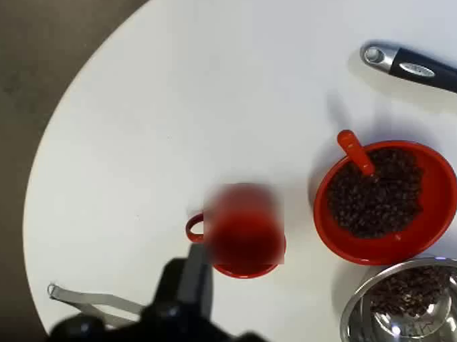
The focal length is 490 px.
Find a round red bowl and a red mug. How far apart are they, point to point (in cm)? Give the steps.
Round red bowl: at (387, 250), depth ≈ 63.7 cm
Red mug: at (241, 236), depth ≈ 63.2 cm
Difference across the image ≈ 19.0 cm
Depth difference = 63.7 - 63.2 = 0.5 cm
Straight-line distance = √(difference across the image² + depth difference²) = √(19.0² + 0.5²) = 19.0 cm
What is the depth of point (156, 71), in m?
0.53
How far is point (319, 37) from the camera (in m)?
0.52
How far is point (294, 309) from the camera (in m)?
0.71
